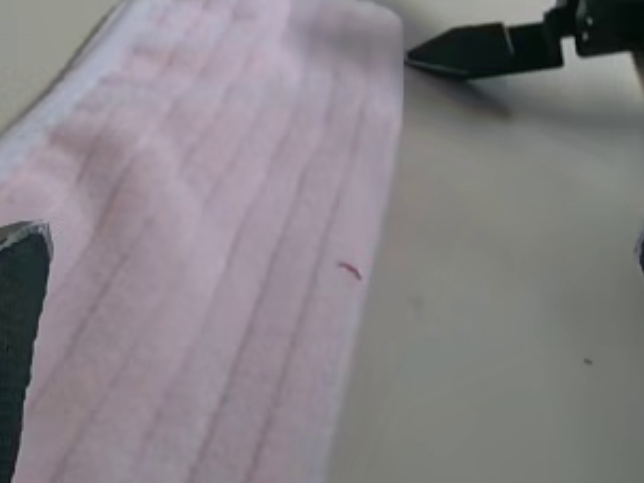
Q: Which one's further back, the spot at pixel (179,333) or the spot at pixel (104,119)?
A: the spot at pixel (104,119)
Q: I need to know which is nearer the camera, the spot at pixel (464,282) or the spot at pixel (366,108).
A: the spot at pixel (464,282)
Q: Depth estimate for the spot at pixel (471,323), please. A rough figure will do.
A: 265 mm
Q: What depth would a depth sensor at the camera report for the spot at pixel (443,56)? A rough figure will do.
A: 389 mm
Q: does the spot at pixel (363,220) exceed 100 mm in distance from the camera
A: yes
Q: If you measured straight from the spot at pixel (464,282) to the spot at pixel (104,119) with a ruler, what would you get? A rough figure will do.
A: 129 mm
